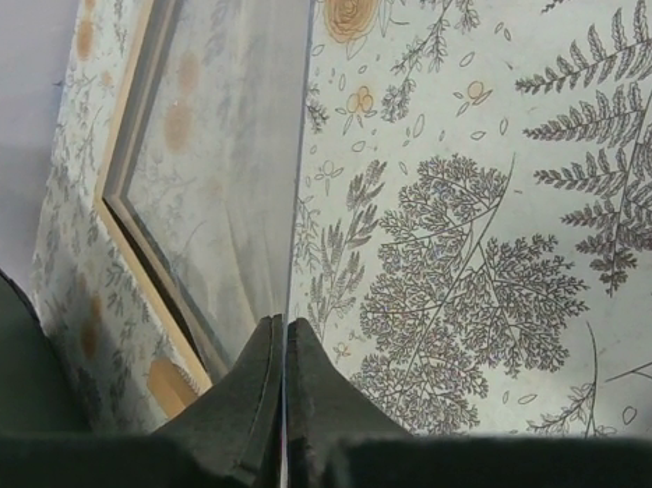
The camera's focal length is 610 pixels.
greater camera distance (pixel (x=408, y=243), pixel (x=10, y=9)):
pixel (x=10, y=9)
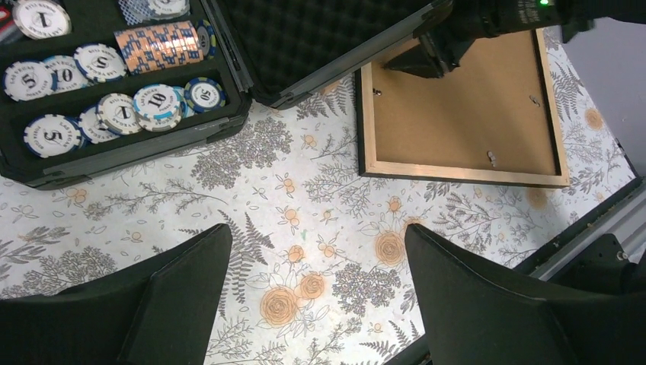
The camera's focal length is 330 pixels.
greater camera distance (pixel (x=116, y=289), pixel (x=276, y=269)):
pixel (x=276, y=269)
